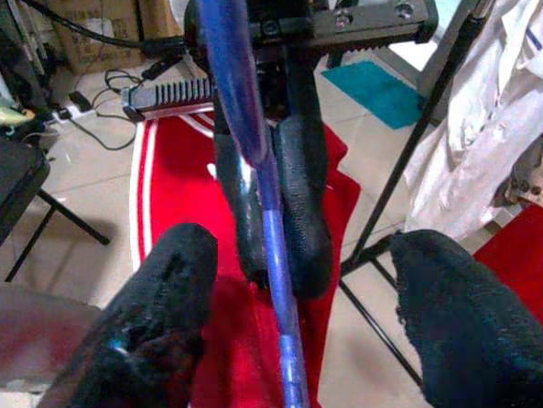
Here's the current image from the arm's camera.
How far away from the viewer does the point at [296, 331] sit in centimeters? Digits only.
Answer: 9.0
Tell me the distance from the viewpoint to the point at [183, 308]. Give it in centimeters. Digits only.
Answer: 7.2
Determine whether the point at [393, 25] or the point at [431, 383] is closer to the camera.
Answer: point at [431, 383]
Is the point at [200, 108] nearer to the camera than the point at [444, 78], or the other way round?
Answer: point at [200, 108]
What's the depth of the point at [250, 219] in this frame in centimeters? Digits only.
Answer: 10.0
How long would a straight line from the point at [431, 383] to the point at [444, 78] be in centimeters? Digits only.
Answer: 70.1
